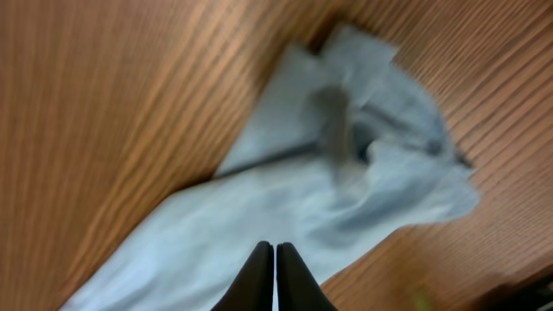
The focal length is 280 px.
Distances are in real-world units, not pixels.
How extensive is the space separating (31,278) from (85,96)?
0.227 metres

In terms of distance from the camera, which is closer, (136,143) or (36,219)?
(136,143)

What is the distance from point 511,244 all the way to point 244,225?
230 millimetres

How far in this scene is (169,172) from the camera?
0.214 meters

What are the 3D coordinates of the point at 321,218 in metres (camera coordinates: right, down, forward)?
(0.039, 0.052, 0.229)

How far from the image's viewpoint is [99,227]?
0.245m

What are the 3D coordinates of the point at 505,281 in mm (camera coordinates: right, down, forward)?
(217, 119, 260)

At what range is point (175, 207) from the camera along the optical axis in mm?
227

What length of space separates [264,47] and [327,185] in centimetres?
10.9

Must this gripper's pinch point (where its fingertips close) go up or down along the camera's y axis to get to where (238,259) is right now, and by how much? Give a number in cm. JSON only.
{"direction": "down", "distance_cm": 6.0}

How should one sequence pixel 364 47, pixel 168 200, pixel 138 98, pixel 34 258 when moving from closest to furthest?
1. pixel 364 47
2. pixel 138 98
3. pixel 168 200
4. pixel 34 258

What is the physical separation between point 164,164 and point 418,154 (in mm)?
185

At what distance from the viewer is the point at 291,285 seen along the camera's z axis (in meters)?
0.063

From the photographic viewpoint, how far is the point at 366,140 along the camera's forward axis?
19.3cm

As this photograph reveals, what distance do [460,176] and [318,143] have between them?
110 mm

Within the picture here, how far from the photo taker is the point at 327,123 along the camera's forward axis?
19.0 centimetres

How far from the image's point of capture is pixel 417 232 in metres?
0.236

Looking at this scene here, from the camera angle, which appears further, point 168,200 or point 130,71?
point 168,200

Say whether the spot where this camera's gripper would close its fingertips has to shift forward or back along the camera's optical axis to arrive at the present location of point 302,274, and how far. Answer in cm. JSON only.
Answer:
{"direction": "back", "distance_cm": 2.6}

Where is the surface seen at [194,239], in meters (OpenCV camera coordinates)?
(-0.069, 0.075, 0.244)

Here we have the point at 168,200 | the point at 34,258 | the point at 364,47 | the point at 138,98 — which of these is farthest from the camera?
the point at 34,258

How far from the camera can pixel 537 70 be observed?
169 millimetres

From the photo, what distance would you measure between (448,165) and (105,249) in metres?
0.300

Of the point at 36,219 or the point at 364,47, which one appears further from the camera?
the point at 36,219

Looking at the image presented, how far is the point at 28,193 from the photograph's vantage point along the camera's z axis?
230 mm

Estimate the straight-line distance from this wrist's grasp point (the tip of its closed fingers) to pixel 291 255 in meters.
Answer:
0.017

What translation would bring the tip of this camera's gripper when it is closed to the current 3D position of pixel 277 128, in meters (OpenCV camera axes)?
(0.003, -0.053, 0.099)
